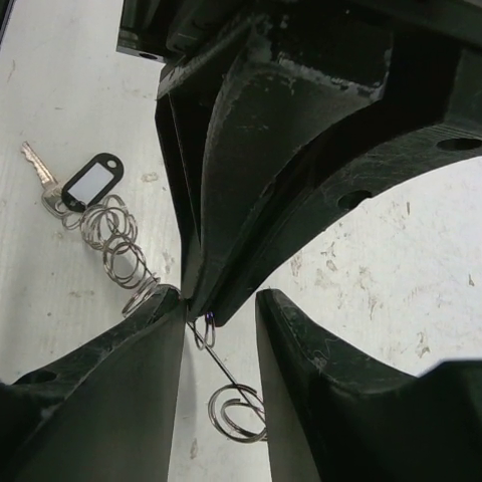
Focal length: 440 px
If the black-rimmed white tag at <96, 178> were shoved to the left across the picture, would it head toward the middle or the edge?
the edge
If an object at the centre and the silver key at <51, 196> were listed from left to right, would the silver key at <51, 196> be listed before or after the centre object?
before
